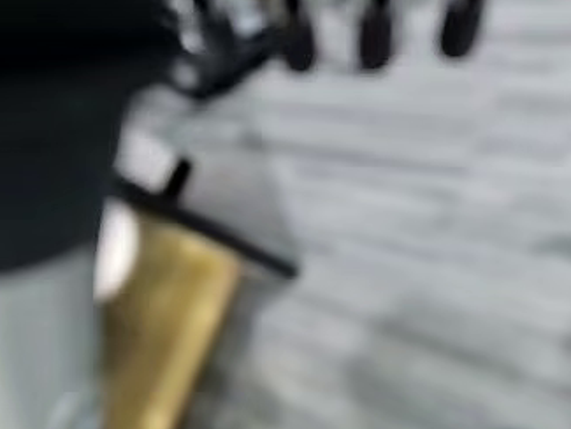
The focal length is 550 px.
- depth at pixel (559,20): 764 mm
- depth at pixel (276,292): 860 mm
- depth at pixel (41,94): 84 mm
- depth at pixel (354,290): 785 mm
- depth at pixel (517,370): 626 mm
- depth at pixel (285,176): 943 mm
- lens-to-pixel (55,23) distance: 77 mm
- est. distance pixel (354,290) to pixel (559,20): 501 mm
